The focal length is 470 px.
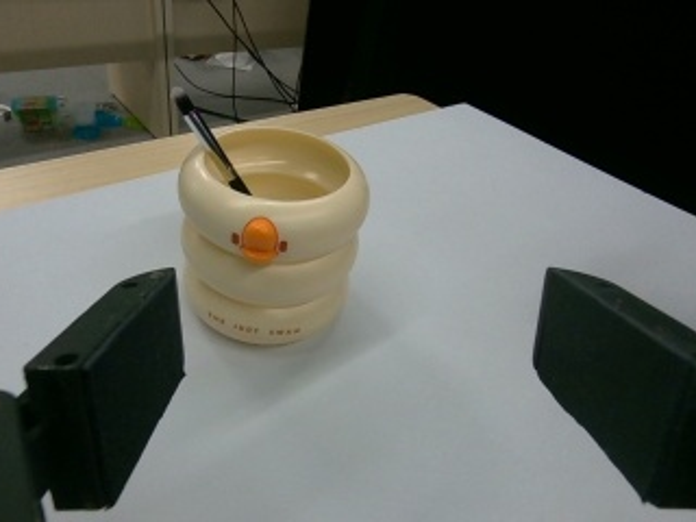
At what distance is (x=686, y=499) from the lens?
2.93 inches

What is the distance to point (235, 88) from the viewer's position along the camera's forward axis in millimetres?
2224

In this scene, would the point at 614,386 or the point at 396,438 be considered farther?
the point at 396,438

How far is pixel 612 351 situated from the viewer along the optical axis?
8.3 centimetres

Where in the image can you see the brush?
(209, 135)

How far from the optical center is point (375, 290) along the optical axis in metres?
0.333

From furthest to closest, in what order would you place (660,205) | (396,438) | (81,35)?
(81,35) > (660,205) > (396,438)

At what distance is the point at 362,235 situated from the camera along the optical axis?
0.381 m

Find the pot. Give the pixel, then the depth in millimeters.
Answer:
(270, 246), 216 millimeters

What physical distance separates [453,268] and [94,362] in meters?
0.326

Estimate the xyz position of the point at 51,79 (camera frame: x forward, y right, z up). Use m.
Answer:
(1.974, -1.292, 0.791)

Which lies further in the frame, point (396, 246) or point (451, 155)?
point (451, 155)

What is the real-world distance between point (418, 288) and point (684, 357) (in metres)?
0.275

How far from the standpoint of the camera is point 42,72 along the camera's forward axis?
200.4cm

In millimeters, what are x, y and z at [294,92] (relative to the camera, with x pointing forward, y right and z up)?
(2140, -244, 768)

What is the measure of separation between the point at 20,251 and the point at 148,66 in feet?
5.059

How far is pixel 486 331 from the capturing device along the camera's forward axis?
0.322 metres

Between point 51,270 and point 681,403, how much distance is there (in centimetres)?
32.5

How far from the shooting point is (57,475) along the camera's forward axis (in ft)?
0.217
